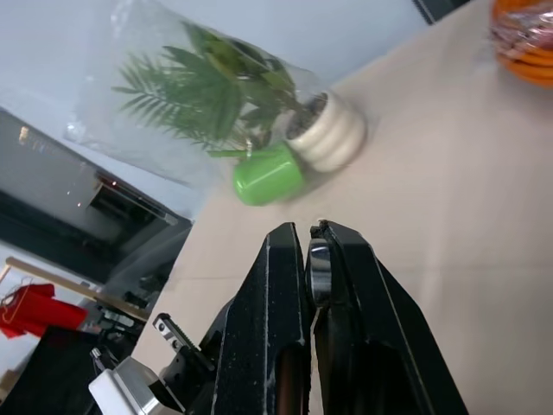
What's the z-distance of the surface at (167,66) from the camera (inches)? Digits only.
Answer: 13.7
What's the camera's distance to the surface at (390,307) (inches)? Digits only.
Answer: 2.5
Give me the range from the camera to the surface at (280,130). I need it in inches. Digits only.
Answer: 16.3
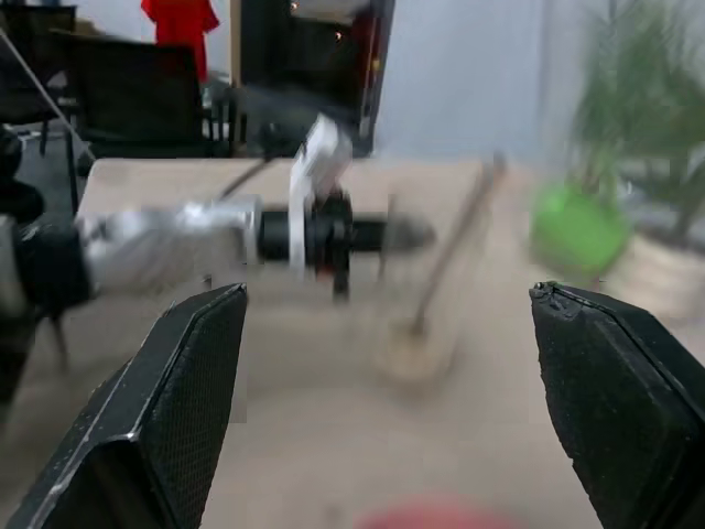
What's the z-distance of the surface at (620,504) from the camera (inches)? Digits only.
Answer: 2.7
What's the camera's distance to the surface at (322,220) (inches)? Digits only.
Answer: 13.1
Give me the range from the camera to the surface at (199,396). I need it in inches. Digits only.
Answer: 2.8
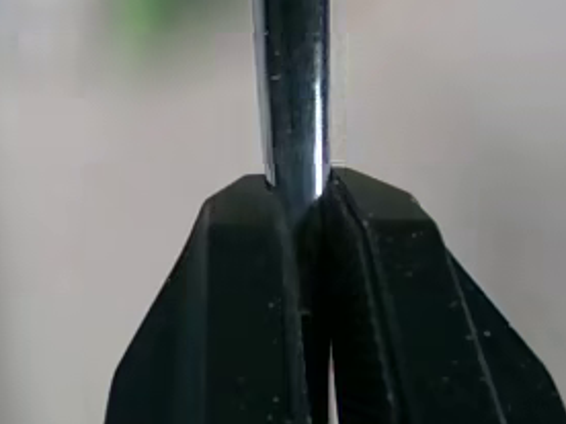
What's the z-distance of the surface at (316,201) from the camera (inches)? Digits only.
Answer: 3.6
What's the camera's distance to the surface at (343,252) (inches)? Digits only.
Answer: 3.2
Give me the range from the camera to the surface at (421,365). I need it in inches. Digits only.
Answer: 2.6
